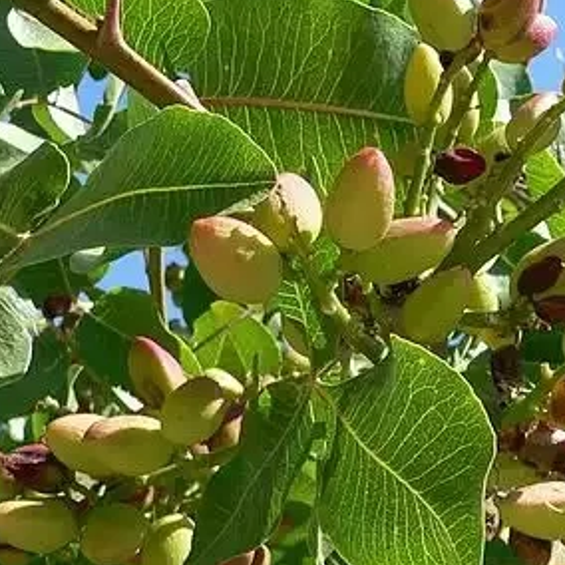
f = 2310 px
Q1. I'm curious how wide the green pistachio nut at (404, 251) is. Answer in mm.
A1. 12 mm.

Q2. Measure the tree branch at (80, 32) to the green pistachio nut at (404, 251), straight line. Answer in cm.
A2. 8.7 cm.

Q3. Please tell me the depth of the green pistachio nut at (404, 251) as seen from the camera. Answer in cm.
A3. 45.8 cm.

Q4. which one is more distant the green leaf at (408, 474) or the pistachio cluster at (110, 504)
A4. The pistachio cluster.

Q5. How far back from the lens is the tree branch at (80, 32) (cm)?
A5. 48.5 cm.

